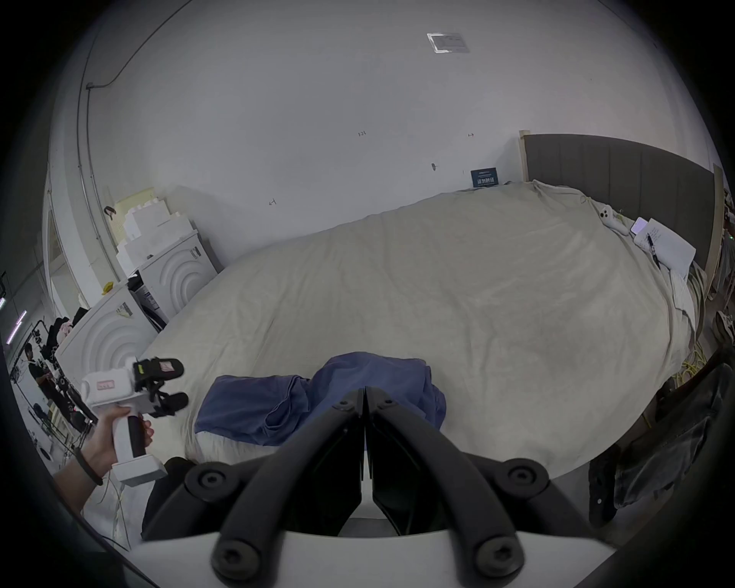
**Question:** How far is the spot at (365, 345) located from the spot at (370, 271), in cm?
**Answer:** Around 25.3 cm.

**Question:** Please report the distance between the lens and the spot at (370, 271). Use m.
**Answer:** Around 0.570 m.

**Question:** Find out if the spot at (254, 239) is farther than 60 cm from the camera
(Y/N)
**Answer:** Y.

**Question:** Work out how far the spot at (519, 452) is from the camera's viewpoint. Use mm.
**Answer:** Around 157 mm.

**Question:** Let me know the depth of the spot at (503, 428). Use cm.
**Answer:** Around 18.8 cm.

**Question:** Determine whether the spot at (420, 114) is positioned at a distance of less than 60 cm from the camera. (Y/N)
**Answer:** N.

